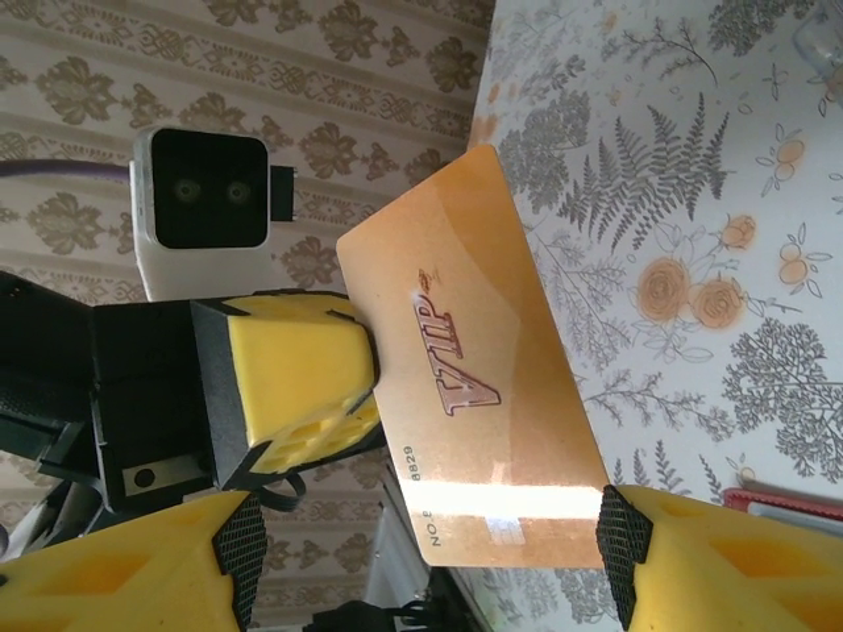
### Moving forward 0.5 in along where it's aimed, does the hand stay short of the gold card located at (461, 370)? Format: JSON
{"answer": true}

